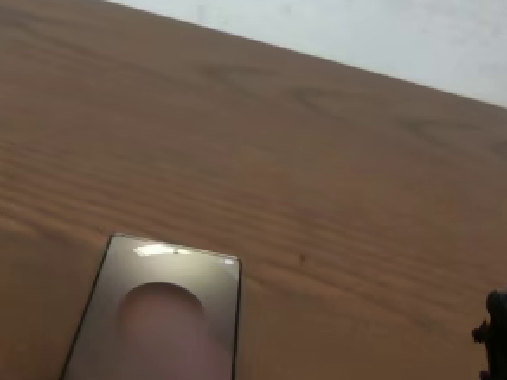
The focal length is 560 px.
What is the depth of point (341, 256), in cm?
36.4
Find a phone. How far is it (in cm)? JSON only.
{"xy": [149, 373], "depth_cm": 26.4}
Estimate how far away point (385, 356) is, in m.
0.305
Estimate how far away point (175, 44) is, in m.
0.564
